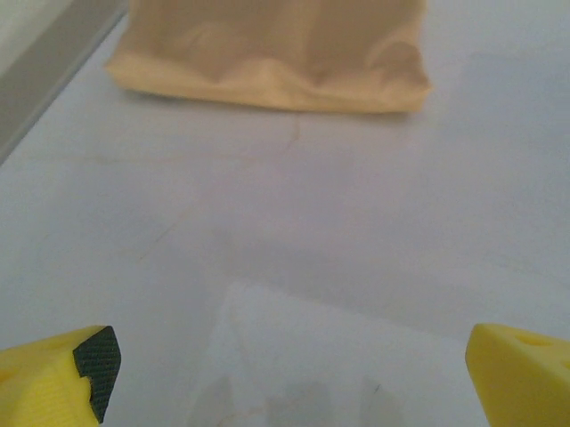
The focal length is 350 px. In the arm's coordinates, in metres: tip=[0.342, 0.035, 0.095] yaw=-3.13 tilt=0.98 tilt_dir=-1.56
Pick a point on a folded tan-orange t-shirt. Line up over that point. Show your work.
Folded tan-orange t-shirt: pixel (276, 53)
Going straight down, the gripper lands at: (292, 375)
Error right in the image ≈ -0.006 m
Error up in the image ≈ 0.182 m
Image right, in the arm's axes = (cos(yaw), sin(yaw)) = (cos(-3.13), sin(-3.13)) = (-1.000, -0.012)
Image up, in the arm's axes = (-sin(yaw), cos(yaw)) = (0.012, -1.000)
Move = error right × image right + error up × image up = -0.006 × (-1.000, -0.012) + 0.182 × (0.012, -1.000) = (0.008, -0.182) m
New position = tip + move = (0.342, 0.035) + (0.008, -0.182) = (0.350, -0.147) m
Length of the move = √(0.008² + (-0.182)²) = 0.182 m
Lined up before the move (within 0.02 m)? 0.182 ≥ 0.02, so no
